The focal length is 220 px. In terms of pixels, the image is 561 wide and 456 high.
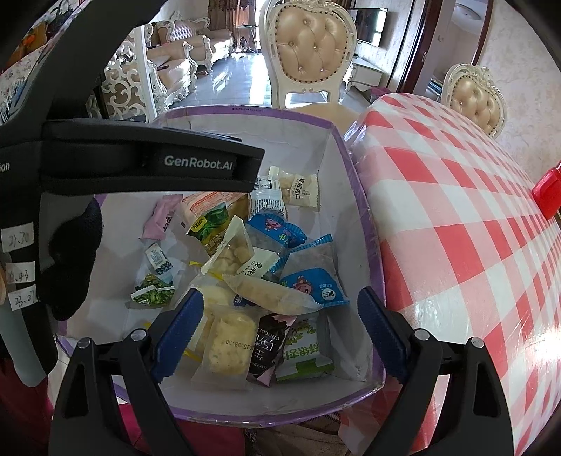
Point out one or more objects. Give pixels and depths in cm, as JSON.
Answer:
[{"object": "green-and-white packet", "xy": [304, 351], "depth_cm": 18.9}, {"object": "dark chocolate packet", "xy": [270, 347], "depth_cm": 17.5}]

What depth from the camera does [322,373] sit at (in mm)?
185

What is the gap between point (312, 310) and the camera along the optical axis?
0.18m

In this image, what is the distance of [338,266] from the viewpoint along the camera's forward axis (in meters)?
0.23

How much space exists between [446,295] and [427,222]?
68 millimetres

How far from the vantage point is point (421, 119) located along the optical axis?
1.068 feet

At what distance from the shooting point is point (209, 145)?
0.216 feet

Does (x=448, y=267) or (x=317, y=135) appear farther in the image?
(x=317, y=135)

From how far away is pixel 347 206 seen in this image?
0.731 feet

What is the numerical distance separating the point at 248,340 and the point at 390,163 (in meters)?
0.22

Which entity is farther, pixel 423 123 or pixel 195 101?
pixel 195 101

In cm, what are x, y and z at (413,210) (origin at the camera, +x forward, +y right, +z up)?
(16.7, 11.8, 2.0)

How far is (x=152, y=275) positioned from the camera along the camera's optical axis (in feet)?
0.70

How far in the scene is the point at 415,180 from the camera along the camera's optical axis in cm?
19.3

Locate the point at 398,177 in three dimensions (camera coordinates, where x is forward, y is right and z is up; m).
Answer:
(0.191, 0.117, 0.056)

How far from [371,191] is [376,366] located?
149 mm

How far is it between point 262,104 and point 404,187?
2.15m

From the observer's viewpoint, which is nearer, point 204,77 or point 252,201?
point 252,201
